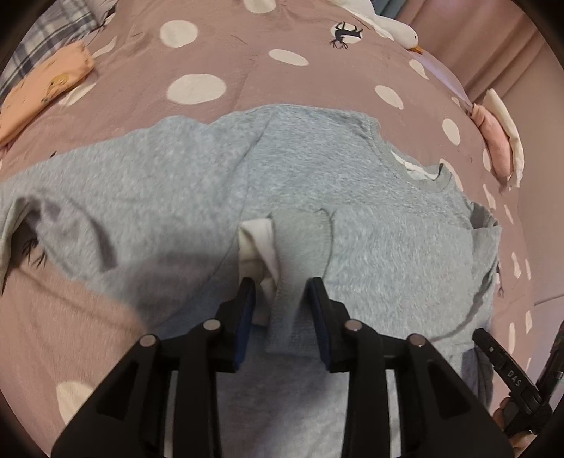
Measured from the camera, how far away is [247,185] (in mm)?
151

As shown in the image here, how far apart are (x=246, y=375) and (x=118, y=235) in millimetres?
119

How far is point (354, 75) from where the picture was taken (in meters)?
0.309

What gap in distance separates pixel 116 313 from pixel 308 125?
22.5 cm

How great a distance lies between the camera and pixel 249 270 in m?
0.124

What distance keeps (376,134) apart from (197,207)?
0.210 metres

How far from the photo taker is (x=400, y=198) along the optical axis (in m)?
0.198

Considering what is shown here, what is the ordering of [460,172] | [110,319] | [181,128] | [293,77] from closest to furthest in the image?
1. [110,319]
2. [181,128]
3. [293,77]
4. [460,172]

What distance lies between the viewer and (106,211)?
11.6cm

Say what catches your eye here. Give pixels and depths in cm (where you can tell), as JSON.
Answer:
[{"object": "mauve spotted bedspread", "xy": [246, 84], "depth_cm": 21.3}, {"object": "folded orange garment", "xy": [42, 91]}, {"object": "grey sweatshirt", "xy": [197, 183], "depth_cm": 13.7}]

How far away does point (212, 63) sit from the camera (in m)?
0.218

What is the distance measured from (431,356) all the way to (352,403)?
0.037m

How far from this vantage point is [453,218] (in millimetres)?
216

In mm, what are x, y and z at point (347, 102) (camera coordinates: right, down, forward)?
(91, -182, 259)

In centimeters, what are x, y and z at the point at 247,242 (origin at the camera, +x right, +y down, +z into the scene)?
(-2.1, 0.7, 12.9)

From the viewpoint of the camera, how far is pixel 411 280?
6.32 inches

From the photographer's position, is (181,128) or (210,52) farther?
(210,52)

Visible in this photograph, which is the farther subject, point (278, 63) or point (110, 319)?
point (278, 63)
